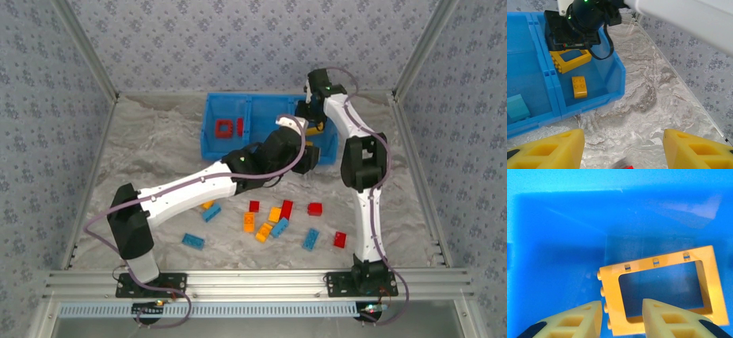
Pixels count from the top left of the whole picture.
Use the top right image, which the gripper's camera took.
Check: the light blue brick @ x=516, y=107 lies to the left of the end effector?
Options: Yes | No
Yes

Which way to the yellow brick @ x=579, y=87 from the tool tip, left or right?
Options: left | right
left

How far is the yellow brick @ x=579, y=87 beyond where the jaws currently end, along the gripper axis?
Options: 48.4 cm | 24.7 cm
24.7 cm

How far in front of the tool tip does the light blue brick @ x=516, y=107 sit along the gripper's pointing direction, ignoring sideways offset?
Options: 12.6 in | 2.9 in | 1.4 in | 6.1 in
6.1 in

